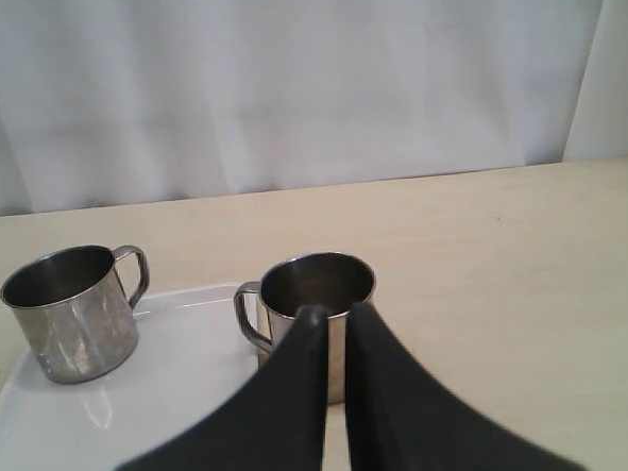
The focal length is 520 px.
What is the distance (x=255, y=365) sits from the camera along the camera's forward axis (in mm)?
422

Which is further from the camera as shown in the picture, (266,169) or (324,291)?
(266,169)

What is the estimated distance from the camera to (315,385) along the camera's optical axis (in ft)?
0.27

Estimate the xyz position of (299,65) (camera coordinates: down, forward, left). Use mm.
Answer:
(-205, 629, 18)

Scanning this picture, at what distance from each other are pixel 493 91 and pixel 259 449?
0.67m

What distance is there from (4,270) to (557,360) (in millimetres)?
569

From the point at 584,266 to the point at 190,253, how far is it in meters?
0.41

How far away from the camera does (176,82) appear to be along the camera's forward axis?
63.5cm

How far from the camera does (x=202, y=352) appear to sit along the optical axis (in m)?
0.44

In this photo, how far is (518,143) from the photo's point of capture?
69.6 centimetres

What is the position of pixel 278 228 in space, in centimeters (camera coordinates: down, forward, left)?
(-0.9, 62.4, 4.2)

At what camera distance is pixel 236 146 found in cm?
68.3

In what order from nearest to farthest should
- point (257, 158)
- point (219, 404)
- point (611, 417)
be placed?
point (611, 417) < point (219, 404) < point (257, 158)

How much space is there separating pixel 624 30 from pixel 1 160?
78.9cm

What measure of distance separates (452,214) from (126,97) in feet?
1.37

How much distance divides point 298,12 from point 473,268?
1.137 ft

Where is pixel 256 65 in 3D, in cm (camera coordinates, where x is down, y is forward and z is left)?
(-20.5, 62.8, 6.9)

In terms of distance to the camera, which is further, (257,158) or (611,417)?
(257,158)

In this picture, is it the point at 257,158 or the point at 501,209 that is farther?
the point at 257,158

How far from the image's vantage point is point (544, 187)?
65.2 centimetres

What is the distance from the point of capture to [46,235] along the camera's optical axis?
2.192ft

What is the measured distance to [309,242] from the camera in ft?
1.92

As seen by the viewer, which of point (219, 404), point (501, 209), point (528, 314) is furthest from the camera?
point (501, 209)
